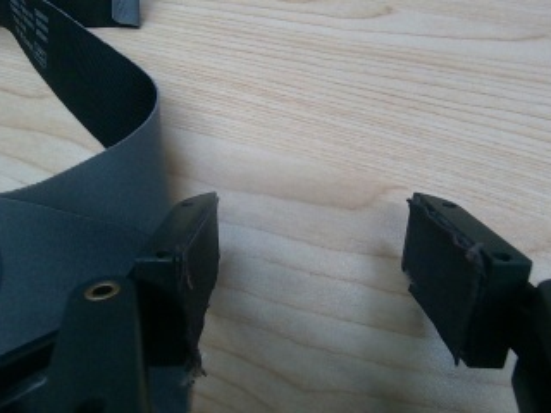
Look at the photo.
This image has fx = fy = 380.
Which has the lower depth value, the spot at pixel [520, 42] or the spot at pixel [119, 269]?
the spot at pixel [119, 269]
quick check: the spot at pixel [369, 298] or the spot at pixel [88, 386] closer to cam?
the spot at pixel [88, 386]
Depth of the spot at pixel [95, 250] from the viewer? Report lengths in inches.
3.0in
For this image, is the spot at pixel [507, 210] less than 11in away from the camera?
yes
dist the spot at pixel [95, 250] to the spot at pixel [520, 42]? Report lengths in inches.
7.2in
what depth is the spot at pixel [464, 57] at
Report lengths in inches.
6.1in
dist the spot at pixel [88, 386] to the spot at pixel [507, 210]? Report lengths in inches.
4.8in
